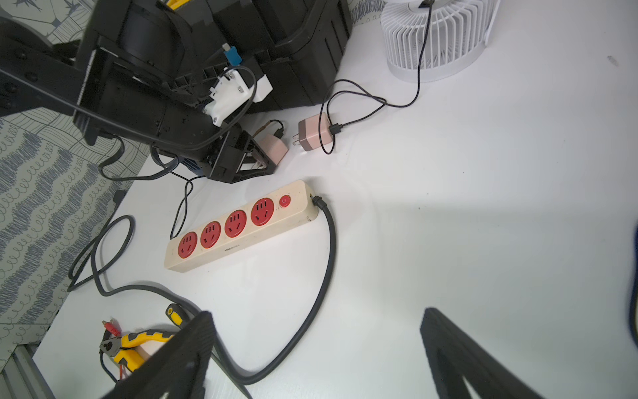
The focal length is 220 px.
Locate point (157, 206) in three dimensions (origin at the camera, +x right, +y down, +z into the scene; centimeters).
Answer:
(-33.8, 2.1, 47.5)

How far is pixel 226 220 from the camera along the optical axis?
0.322m

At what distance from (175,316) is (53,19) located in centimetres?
72.0

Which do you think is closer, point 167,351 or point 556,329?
point 167,351

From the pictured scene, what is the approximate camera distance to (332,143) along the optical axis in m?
0.340

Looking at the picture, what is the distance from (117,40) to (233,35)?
0.149m

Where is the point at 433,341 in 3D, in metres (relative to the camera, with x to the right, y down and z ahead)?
(0.046, 0.053, 0.086)

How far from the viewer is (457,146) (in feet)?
0.837

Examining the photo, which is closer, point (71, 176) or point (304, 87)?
point (304, 87)

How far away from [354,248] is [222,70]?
329 millimetres

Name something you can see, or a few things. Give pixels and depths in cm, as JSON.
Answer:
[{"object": "white desk fan", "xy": [438, 38], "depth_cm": 26.8}, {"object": "pink plug adapter", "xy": [274, 150], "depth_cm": 36.1}, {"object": "cream power strip", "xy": [241, 226], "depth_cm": 30.3}]

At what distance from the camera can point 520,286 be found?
0.181 m

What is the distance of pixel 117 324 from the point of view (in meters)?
0.371

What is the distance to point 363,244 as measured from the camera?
0.252m

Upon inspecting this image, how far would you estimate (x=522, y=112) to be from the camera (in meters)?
0.241

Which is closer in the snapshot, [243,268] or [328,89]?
[243,268]

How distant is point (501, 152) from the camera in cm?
23.3

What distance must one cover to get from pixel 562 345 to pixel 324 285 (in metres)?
0.188
